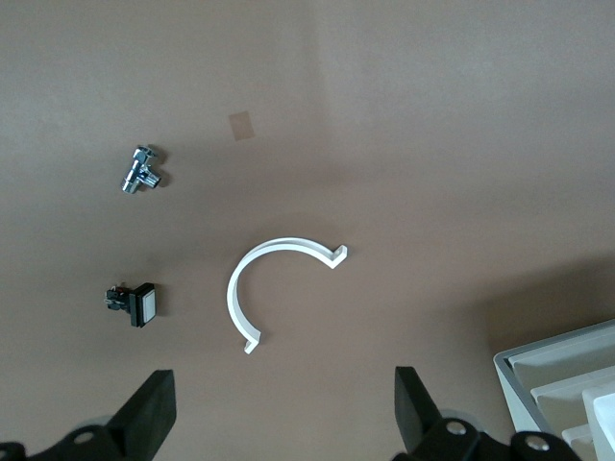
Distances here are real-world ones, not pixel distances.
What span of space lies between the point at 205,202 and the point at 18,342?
1.187 feet

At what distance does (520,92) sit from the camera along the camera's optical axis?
409mm

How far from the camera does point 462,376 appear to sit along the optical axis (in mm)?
538

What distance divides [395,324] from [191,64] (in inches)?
16.13

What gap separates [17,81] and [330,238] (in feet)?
1.314

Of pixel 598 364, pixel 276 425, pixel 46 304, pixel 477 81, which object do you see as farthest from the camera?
pixel 276 425

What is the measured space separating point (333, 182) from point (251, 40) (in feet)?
0.590

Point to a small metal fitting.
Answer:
(144,169)

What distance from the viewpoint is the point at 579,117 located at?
416mm

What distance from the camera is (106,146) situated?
439 mm

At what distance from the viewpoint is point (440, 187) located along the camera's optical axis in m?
0.446

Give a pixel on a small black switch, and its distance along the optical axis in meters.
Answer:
[135, 303], 0.474 meters

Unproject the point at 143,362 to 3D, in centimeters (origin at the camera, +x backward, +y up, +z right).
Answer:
(-54.3, -18.8, -24.5)

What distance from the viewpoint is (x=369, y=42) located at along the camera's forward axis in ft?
1.299

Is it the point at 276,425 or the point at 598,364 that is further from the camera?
the point at 276,425

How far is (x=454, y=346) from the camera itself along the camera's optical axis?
0.520 m

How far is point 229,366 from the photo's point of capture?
1.775 ft

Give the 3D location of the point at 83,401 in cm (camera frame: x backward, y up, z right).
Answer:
(-57.1, -25.9, -35.2)

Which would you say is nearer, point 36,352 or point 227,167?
point 227,167
